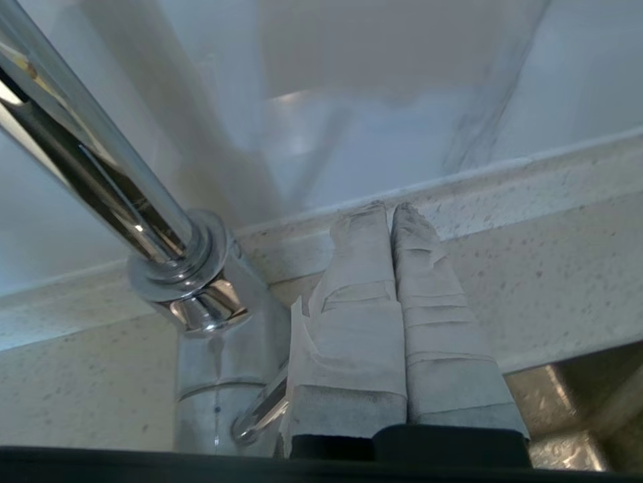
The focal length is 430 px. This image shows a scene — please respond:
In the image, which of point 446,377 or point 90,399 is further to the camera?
point 90,399

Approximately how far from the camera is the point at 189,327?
17.7 centimetres

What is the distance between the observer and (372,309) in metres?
0.087

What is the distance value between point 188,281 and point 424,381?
3.98 inches

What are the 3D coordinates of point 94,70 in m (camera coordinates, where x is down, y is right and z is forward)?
(-0.060, -0.080, 0.156)

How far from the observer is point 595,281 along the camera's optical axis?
231 mm

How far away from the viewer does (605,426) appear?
13.65 inches

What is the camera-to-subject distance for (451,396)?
7.4cm

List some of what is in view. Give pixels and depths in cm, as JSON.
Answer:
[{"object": "faucet", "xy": [195, 281], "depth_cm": 15.3}]

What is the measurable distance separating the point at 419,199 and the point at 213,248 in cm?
11.8

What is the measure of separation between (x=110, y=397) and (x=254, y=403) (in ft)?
0.397

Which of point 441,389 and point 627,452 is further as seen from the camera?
point 627,452

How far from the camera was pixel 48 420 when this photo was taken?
244 millimetres

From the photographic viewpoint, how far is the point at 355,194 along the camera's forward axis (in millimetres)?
221

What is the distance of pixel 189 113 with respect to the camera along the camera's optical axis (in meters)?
0.173

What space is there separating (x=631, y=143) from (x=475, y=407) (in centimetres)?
21.6

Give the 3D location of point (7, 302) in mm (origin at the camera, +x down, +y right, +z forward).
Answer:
(34, -172, 242)

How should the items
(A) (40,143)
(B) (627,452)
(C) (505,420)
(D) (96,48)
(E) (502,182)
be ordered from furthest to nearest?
(B) (627,452) → (E) (502,182) → (D) (96,48) → (A) (40,143) → (C) (505,420)
